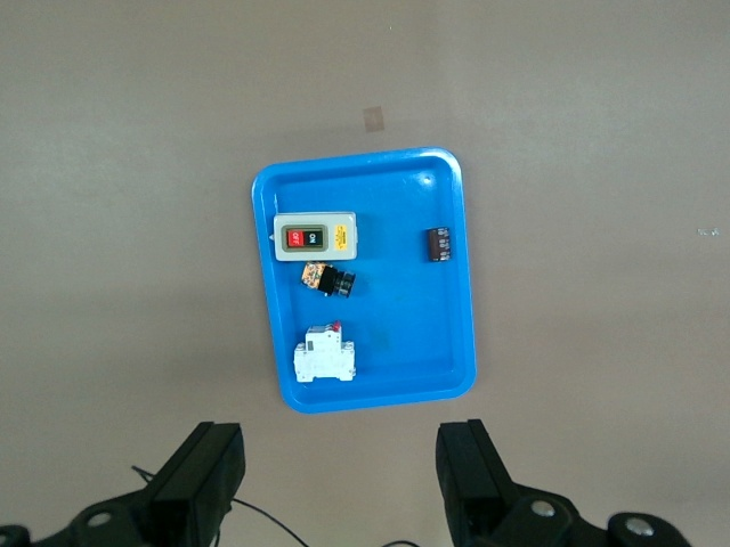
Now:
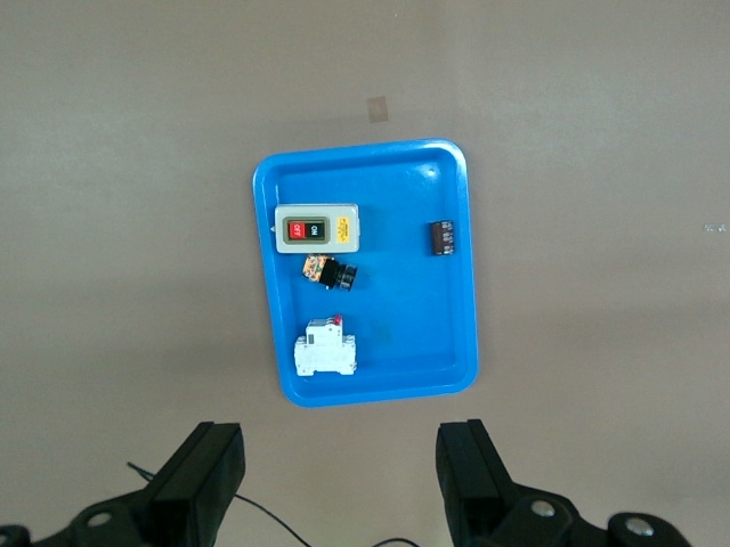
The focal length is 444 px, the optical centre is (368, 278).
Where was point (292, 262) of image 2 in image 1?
[291, 270]
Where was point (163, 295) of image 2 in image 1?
[164, 304]
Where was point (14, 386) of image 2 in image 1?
[17, 396]
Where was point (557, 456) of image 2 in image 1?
[556, 460]
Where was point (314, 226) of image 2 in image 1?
[312, 234]
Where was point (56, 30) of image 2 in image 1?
[60, 46]
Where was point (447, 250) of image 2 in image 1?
[444, 256]
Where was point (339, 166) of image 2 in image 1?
[336, 175]
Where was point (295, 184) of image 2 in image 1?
[294, 192]
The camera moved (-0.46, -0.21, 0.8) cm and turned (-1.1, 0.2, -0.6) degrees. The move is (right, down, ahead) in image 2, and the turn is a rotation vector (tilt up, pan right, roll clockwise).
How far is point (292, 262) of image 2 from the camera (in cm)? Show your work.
Same point in image 1: (291, 270)
Lens distortion: small
Corrected for the turn = (291, 270) rotated by (1.1, -0.2, 0.6) degrees = (289, 261)
Shift in x = 289 - 292 = -3 px, too small to triangulate
Estimated depth ≈ 58.4 cm
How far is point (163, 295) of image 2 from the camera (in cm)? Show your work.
Same point in image 1: (164, 304)
Lens distortion: small
Corrected for the turn = (164, 304) rotated by (1.1, -0.2, 0.6) degrees = (162, 293)
Shift in y = 293 - 295 = -2 px, too small to triangulate
Estimated depth ≈ 59.4 cm
